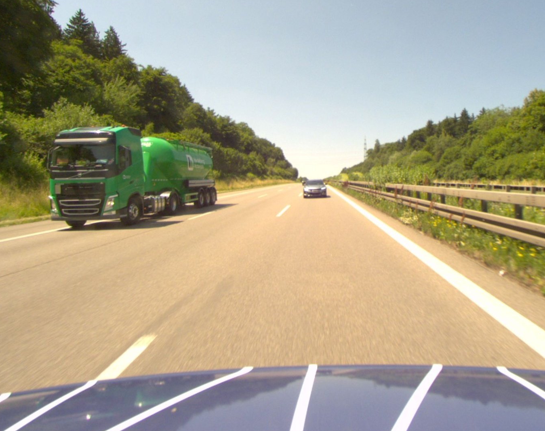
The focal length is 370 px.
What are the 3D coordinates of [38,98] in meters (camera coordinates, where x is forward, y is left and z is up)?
(51.41, 30.38, 15.62)

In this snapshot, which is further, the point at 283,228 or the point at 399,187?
the point at 399,187

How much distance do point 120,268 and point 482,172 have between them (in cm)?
6845

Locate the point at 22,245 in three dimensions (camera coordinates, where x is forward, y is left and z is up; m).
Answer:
(11.75, 7.14, -0.80)

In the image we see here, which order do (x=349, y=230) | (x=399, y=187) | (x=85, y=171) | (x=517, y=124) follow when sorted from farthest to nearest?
(x=517, y=124) > (x=399, y=187) > (x=85, y=171) > (x=349, y=230)

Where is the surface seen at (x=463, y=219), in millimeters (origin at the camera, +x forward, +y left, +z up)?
(7500, -4125, -89)

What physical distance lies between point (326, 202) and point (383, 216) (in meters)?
8.58

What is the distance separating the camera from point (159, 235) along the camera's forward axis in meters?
12.3

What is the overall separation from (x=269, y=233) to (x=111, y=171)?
6141 mm

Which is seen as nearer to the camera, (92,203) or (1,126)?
(92,203)

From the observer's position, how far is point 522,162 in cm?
5048

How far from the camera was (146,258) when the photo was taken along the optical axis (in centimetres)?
879

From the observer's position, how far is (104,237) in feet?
41.5

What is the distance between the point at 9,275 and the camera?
26.2 ft

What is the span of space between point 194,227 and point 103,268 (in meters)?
6.40

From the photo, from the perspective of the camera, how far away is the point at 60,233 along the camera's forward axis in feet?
46.4

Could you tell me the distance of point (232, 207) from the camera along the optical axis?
23.4 m

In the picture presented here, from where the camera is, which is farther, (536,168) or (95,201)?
(536,168)

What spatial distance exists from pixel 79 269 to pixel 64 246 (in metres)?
3.72

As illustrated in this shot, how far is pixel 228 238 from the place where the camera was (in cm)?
1093

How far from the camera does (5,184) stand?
22.9 metres

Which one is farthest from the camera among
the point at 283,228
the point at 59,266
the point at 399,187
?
the point at 399,187

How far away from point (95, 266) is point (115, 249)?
2066 mm
